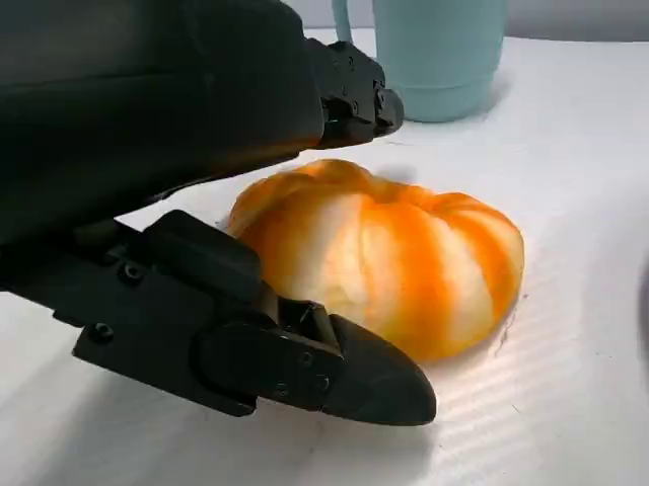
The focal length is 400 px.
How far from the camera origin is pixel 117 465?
0.405ft

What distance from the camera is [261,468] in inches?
4.58

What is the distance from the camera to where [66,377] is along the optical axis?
0.496ft

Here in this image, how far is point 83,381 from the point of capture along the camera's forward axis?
149mm

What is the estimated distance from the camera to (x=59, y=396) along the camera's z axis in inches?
5.73

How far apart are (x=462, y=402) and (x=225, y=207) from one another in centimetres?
15.5

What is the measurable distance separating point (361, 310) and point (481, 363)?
4.8 cm

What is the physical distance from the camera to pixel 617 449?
10.6cm

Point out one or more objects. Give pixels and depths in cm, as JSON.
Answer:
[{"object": "teal mug", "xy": [438, 52], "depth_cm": 21.5}, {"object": "orange-and-white striped bread", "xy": [390, 258], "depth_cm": 11.7}]

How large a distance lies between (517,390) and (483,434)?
1.9 centimetres

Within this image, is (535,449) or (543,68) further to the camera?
(543,68)

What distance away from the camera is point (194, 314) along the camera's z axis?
7.9cm

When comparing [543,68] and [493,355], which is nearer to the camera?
[493,355]

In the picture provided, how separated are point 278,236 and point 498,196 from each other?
120 mm

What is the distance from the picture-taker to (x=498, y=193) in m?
0.192

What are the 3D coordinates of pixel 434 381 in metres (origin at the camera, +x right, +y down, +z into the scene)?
(0.034, 0.044, 0.128)

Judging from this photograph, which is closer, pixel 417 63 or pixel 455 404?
pixel 455 404

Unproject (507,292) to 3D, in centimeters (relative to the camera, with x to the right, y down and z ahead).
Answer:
(5.6, 1.5, 12.6)
